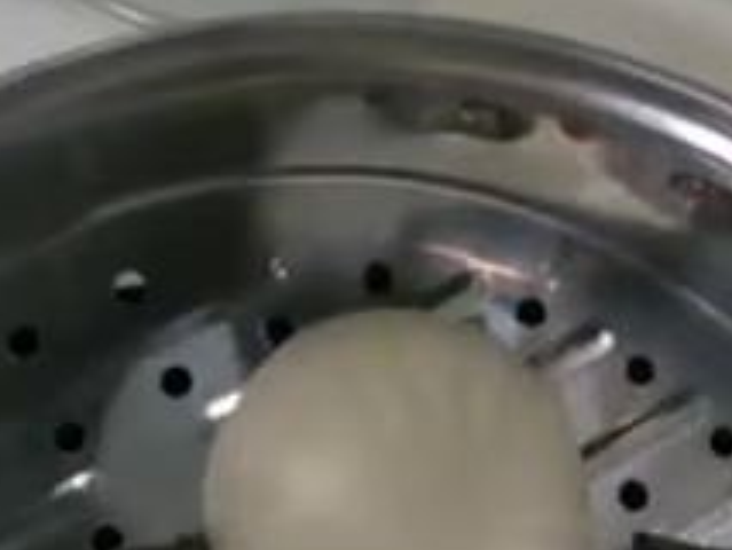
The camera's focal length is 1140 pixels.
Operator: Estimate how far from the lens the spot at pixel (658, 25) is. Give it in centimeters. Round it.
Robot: 44
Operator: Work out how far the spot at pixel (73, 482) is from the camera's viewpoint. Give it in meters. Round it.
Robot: 0.24
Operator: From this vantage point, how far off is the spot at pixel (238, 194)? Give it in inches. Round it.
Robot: 10
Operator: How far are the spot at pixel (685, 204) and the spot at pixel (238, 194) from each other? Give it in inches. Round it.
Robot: 4
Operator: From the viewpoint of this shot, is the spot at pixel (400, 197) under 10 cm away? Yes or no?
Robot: no
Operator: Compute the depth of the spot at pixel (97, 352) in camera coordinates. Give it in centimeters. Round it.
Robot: 24
